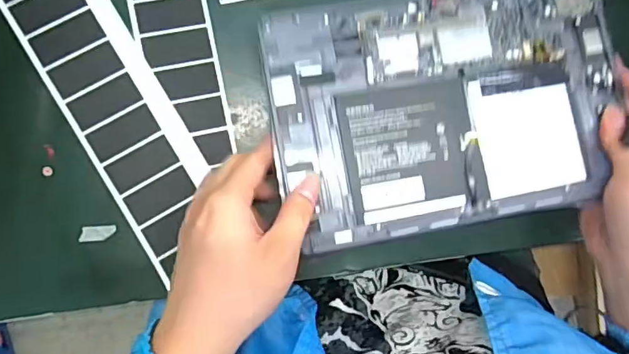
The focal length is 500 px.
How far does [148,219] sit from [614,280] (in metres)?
0.343

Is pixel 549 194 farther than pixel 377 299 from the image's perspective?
No

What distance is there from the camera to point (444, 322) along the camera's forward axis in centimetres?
35.3

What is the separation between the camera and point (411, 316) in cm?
36.6

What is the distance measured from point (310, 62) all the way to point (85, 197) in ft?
0.630

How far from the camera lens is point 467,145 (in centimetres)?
35.0

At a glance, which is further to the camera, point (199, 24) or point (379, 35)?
point (199, 24)

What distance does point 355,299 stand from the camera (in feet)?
1.295

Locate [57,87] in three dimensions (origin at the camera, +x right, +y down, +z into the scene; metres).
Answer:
(-0.187, -0.066, 0.378)

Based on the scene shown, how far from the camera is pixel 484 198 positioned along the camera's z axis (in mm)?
347

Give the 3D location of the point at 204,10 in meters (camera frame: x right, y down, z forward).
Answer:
(-0.084, -0.129, 0.386)

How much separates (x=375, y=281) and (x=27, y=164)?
27.5 cm

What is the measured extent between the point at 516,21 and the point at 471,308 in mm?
212

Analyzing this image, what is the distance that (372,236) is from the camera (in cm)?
34.4

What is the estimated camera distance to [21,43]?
14.80 inches

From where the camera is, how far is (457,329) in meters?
0.334

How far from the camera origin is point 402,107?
0.349 m

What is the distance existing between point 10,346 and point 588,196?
111.4 centimetres

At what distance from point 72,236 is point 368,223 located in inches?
8.50

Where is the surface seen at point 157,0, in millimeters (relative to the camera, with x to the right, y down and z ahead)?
(-119, -135, 385)

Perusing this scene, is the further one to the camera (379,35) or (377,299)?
(377,299)
